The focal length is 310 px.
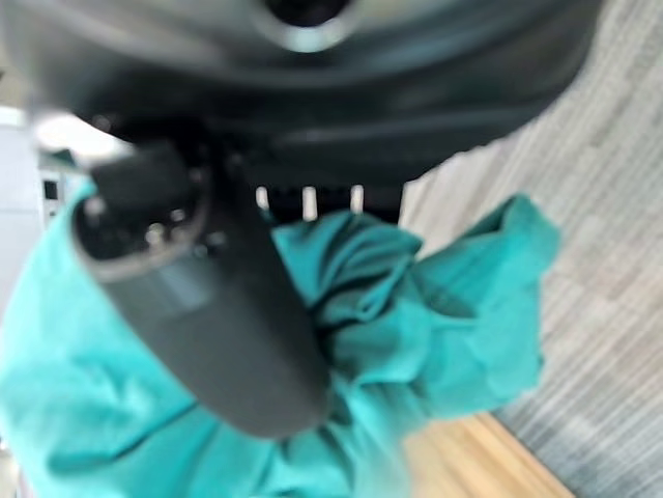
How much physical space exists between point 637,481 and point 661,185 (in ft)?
1.51

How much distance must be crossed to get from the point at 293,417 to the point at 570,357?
0.66 meters

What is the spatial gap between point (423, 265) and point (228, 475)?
3.36 inches

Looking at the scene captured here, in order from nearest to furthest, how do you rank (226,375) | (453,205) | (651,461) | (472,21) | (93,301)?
(472,21)
(226,375)
(93,301)
(651,461)
(453,205)

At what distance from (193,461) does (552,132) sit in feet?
2.21

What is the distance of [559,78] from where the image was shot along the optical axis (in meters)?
0.05

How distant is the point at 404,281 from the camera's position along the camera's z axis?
0.09 m

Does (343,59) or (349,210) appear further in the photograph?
(349,210)

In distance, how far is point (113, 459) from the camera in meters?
0.08

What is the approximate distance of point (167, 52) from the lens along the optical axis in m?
0.04

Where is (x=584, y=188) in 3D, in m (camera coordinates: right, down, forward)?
(0.417, -0.117, 0.512)

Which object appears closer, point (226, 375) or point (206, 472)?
point (226, 375)

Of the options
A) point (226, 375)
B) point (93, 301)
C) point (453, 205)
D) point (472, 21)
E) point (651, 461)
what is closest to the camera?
point (472, 21)

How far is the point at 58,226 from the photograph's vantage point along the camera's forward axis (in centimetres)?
8.8

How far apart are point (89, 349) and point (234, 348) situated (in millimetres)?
54

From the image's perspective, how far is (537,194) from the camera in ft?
1.86

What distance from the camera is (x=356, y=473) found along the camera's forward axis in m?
0.10

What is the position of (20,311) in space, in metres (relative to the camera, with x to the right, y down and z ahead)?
(-0.089, 0.015, 0.089)

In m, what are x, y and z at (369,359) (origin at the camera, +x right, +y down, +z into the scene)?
(0.011, 0.028, 0.087)

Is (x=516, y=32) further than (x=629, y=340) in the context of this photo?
No

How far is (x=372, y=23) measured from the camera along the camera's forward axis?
0.131 feet

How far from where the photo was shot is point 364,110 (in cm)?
5.3
